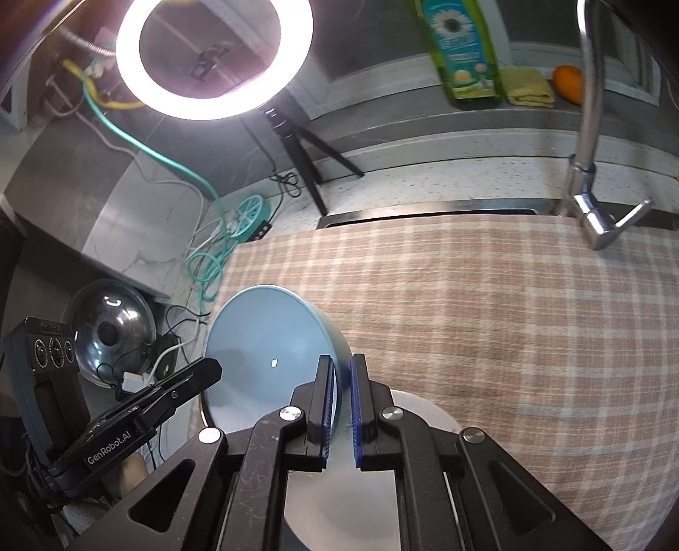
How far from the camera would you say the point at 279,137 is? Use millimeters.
337 mm

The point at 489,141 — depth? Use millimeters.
301 mm

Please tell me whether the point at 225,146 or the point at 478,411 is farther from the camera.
the point at 225,146

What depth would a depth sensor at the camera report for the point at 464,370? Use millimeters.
225 mm

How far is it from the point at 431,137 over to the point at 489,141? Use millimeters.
94 mm

